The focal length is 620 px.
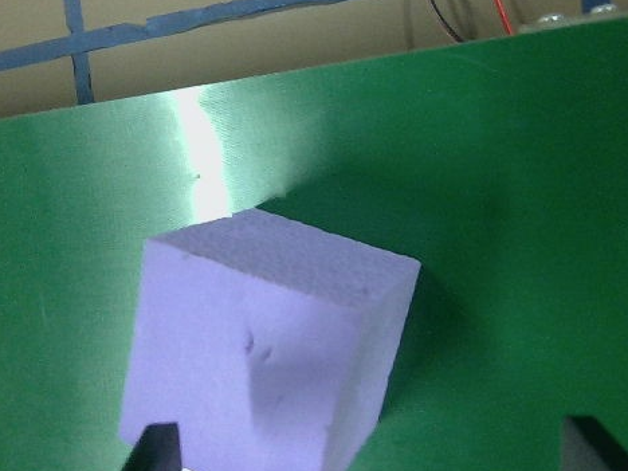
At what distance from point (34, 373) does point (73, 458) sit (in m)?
0.038

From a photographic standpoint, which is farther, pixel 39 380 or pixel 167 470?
pixel 39 380

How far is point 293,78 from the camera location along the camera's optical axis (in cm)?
19.9

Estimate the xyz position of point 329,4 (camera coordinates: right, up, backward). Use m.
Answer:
(0.007, 0.098, -0.260)

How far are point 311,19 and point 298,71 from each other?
0.254 feet

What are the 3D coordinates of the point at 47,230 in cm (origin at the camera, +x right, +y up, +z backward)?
(-10.5, 0.2, -24.7)

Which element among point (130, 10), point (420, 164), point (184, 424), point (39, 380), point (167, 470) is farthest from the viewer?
point (130, 10)

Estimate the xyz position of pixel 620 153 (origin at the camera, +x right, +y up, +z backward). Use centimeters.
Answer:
(8.5, 2.3, -17.0)

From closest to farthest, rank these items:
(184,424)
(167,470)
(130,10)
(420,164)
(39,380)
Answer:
(167,470) < (184,424) < (420,164) < (39,380) < (130,10)

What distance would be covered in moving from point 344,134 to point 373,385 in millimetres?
78

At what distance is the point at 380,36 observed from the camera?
25.5cm

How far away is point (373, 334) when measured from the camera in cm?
16.1

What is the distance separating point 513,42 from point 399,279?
2.95 inches

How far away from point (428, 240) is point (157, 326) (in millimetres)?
85

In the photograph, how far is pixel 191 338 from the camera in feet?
0.531

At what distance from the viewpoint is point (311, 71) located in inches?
7.73

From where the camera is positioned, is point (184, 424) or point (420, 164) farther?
point (420, 164)

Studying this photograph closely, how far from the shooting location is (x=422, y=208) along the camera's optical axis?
7.59 inches

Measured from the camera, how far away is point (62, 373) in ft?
0.837

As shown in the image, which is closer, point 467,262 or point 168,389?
point 168,389

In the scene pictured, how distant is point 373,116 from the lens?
19.2 cm

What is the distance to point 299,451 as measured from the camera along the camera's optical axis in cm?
15.4

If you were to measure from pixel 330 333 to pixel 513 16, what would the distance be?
158 mm
